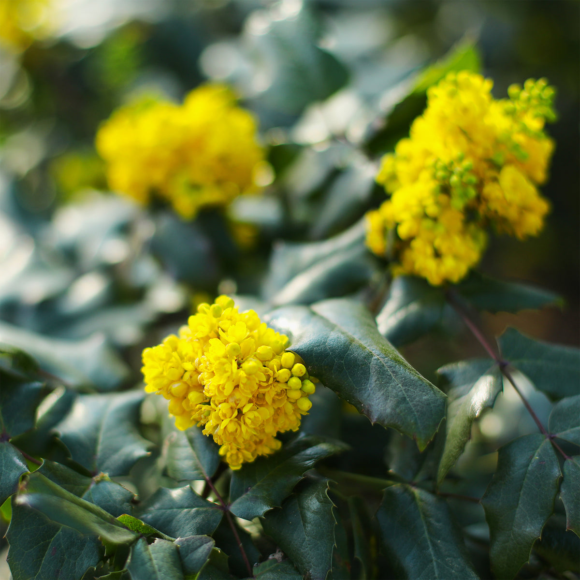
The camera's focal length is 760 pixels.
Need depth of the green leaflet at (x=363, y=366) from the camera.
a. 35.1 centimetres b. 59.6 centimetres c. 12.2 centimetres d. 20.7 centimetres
d. 20.7 centimetres

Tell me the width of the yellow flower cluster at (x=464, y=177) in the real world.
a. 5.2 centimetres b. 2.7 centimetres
a. 5.2 centimetres

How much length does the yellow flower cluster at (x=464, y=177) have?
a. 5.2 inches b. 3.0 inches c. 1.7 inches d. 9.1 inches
b. 3.0 inches

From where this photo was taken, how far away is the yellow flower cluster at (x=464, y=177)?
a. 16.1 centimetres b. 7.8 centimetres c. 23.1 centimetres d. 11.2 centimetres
c. 23.1 centimetres

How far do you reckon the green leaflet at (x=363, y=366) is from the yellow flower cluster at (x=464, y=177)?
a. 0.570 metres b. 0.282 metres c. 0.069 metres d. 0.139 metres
c. 0.069 metres

